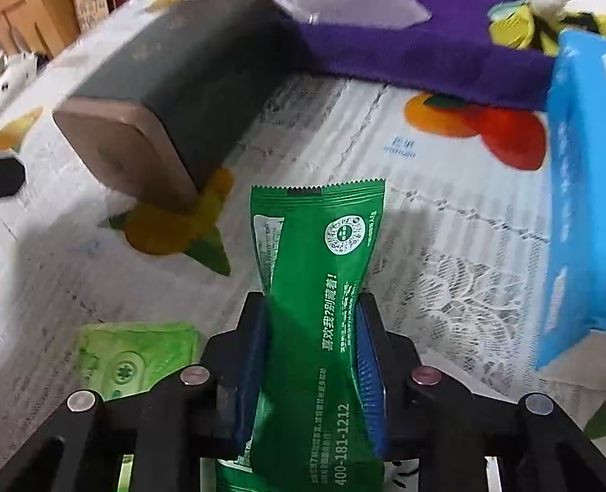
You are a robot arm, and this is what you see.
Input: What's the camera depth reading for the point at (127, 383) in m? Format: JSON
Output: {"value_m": 0.110}
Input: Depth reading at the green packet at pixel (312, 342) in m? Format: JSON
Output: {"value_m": 0.116}
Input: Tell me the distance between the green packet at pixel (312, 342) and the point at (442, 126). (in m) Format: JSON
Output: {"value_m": 0.137}
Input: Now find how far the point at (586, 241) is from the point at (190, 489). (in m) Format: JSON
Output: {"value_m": 0.119}
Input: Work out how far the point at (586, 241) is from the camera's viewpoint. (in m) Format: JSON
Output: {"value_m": 0.091}
